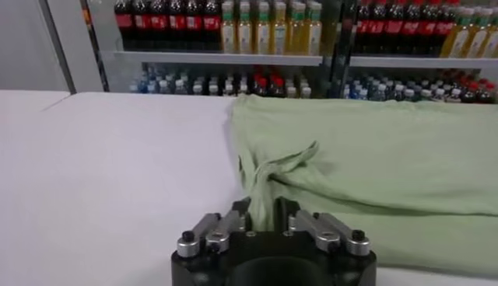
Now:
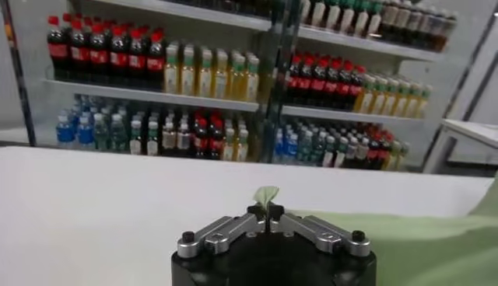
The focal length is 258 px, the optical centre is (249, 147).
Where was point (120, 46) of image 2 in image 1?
[178, 8]
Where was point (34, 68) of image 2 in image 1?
[107, 40]
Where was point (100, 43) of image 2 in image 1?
[159, 8]
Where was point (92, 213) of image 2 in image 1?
[154, 143]
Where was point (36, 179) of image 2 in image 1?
[106, 116]
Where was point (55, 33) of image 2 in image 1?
[121, 4]
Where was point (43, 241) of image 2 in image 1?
[112, 164]
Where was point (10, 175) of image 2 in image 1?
[85, 113]
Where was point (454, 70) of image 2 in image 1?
out of view
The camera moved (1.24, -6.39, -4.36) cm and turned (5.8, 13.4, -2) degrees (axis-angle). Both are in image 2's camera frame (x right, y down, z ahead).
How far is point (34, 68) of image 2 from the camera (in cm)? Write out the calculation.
Same point in image 1: (107, 40)
Lens distortion: small
Corrected for the turn = (107, 40) rotated by (-5.8, -13.4, 2) degrees = (28, 47)
Shift in y = 47 - 68 = -21 px
Pixels from centre = 47 - 147 = -100 px
Depth = (focal length × move down - pixels from centre × move ahead) / shift = (258 × (-6.39) - (-100) × (-4.36)) / (-21) = (-1648.62 - 436) / (-21) = -2084.62 / (-21) = 99.3 cm
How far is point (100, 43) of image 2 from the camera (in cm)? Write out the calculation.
Same point in image 1: (159, 8)
Lens distortion: small
Corrected for the turn = (159, 8) rotated by (-5.8, -13.4, 2) degrees = (96, 22)
Shift in y = 22 - 43 = -21 px
Pixels from centre = 22 - 147 = -125 px
Depth = (focal length × move down - pixels from centre × move ahead) / shift = (258 × (-6.39) - (-125) × (-4.36)) / (-21) = (-1648.62 - 545) / (-21) = -2193.62 / (-21) = 104.5 cm
